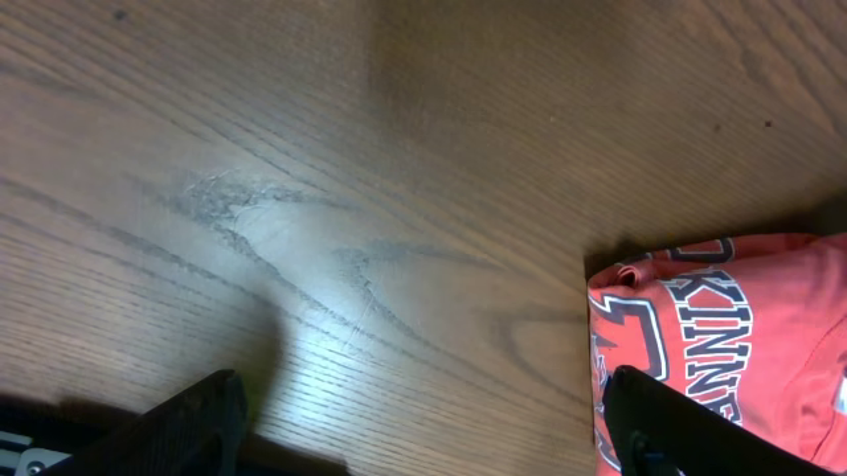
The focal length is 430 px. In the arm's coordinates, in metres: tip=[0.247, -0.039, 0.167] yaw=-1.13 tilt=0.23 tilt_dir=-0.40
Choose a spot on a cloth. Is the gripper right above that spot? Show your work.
Cloth: pixel (719, 312)
Where the gripper would land: (376, 206)
Offset right in the picture ≈ 0.203 m
Offset up in the picture ≈ -0.059 m
Picture right, in the arm's axes = (cos(yaw), sin(yaw)) = (cos(-1.13), sin(-1.13)) = (0.427, -0.904)
Picture up, in the arm's axes = (-sin(yaw), cos(yaw)) = (0.904, 0.427)
Move = offset right × picture right + offset up × picture up = 0.203 × (0.427, -0.904) + (-0.059) × (0.904, 0.427) = (0.033, -0.209) m
Goal = tip + move = (0.247, -0.039) + (0.033, -0.209) = (0.280, -0.248) m
Length of the move = √(0.033² + (-0.209)²) = 0.212 m
Lined up (within 0.02 m)? 0.212 ≥ 0.02, so no
